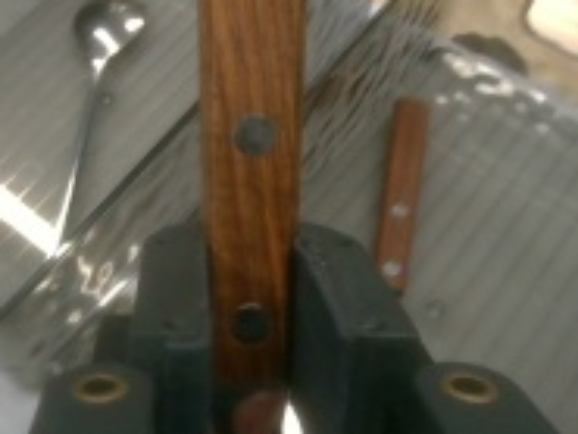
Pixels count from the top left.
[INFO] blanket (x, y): Can't see any blanket
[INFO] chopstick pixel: No chopstick in view
[INFO] sensor-to-surface at x=145, y=329 distance: 7 centimetres
[INFO] riveted handle (x, y): x=251, y=92
